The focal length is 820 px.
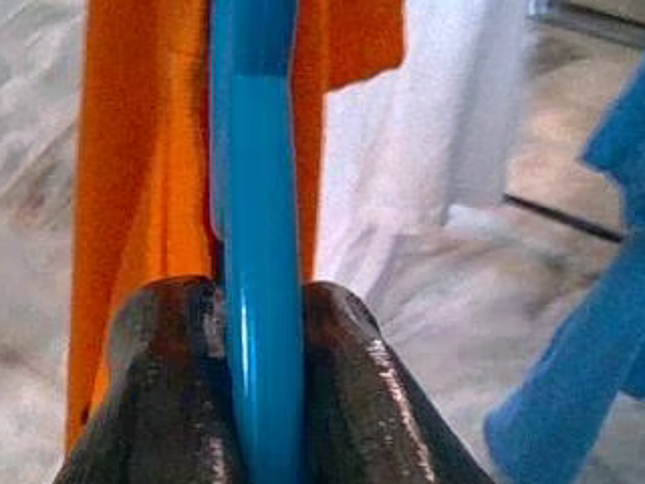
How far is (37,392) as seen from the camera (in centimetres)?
93.6

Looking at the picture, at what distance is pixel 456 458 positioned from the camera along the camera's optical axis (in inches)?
2.52

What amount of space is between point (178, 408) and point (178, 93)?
0.175 ft

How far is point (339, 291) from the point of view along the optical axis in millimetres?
83

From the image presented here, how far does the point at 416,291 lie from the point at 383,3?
3.310ft

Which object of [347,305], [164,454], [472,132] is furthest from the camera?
[472,132]

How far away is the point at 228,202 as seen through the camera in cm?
8.0

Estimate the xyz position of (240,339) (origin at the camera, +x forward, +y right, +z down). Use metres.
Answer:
(0.070, -0.007, 0.008)

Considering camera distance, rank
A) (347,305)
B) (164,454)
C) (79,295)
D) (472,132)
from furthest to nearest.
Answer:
(472,132) > (79,295) > (347,305) > (164,454)

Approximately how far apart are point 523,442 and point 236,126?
817mm

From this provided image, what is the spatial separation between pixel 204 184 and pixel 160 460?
0.167 ft

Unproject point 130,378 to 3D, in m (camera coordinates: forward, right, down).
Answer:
(0.068, -0.017, 0.012)

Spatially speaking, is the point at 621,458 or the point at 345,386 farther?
the point at 621,458

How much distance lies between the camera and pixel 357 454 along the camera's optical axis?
6.2 cm

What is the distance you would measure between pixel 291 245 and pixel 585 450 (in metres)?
0.818

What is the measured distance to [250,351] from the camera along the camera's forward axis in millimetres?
69

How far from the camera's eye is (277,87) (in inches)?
3.46

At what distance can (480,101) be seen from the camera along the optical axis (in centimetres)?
82.2

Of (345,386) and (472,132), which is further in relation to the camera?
(472,132)

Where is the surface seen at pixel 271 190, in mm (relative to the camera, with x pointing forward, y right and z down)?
(80, -5, -5)

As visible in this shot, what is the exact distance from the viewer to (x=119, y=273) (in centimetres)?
16.7

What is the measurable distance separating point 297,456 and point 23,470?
88.5 centimetres

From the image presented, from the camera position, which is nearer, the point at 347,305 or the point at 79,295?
the point at 347,305
